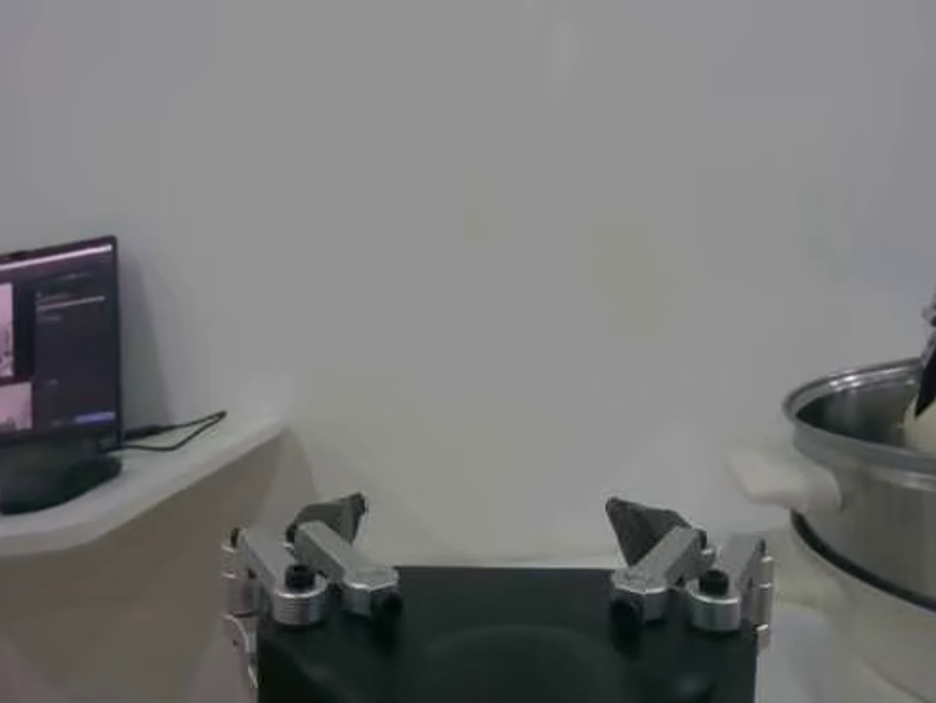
Operator: How long is the handle @ column 782, row 480 please, in cm? Format: JSON
Robot: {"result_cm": 6.5}
